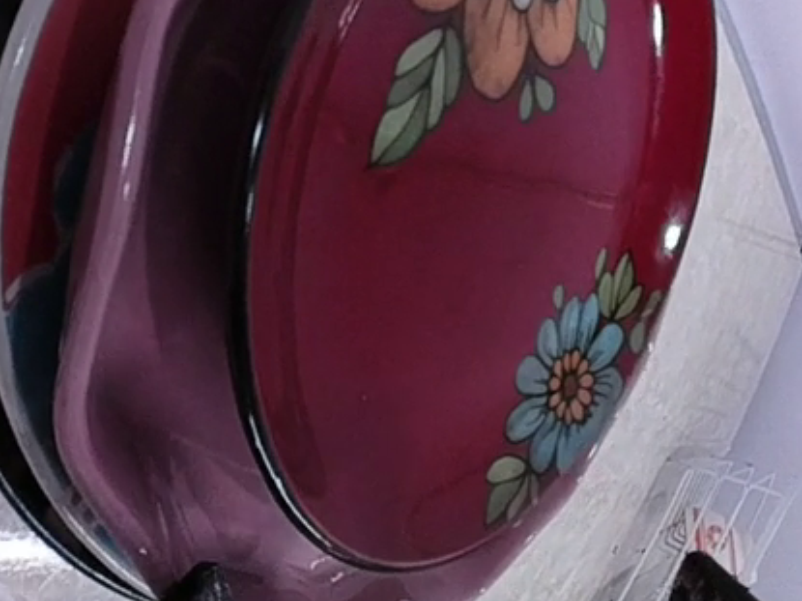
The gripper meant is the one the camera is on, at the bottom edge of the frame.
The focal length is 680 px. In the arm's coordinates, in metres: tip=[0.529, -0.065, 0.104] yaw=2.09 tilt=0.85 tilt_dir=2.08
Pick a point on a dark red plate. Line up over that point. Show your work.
Dark red plate: pixel (482, 153)
Going straight down, the gripper lands at: (342, 518)
Offset right in the picture ≈ 0.048 m
Offset up in the picture ≈ 0.048 m
Picture right, in the arm's axes = (cos(yaw), sin(yaw)) = (cos(2.09), sin(2.09)) = (-0.496, 0.868)
Picture up, in the arm's axes = (-sin(yaw), cos(yaw)) = (-0.868, -0.496)
Move = offset right × picture right + offset up × picture up = 0.048 × (-0.496, 0.868) + 0.048 × (-0.868, -0.496) = (-0.065, 0.018) m
Goal = tip + move = (0.529, -0.065) + (-0.065, 0.018) = (0.464, -0.047) m
Distance to move = √((-0.065)² + 0.018²) = 0.067 m
Lined up before the move (within 0.02 m)? 0.067 ≥ 0.02, so no
